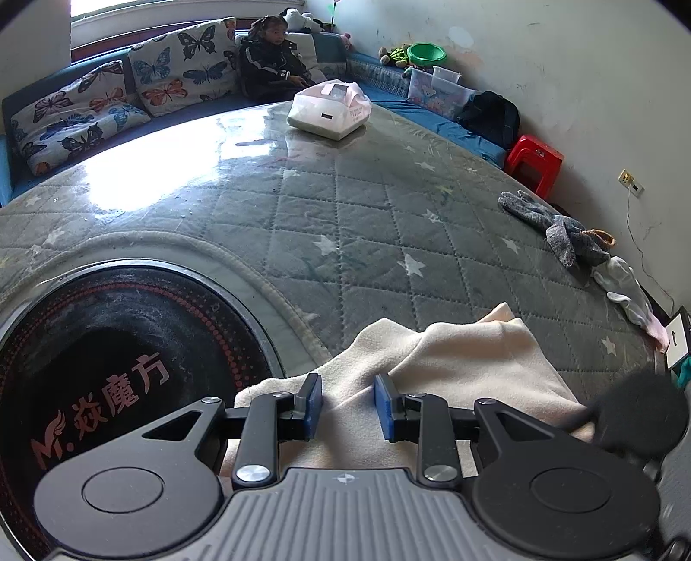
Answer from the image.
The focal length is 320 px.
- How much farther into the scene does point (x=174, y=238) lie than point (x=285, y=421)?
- 126 mm.
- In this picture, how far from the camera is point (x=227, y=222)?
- 247 mm.
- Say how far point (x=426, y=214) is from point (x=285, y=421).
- 268 mm.
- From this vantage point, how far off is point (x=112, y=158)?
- 284 mm.
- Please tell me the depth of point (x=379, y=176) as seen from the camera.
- 343 mm.
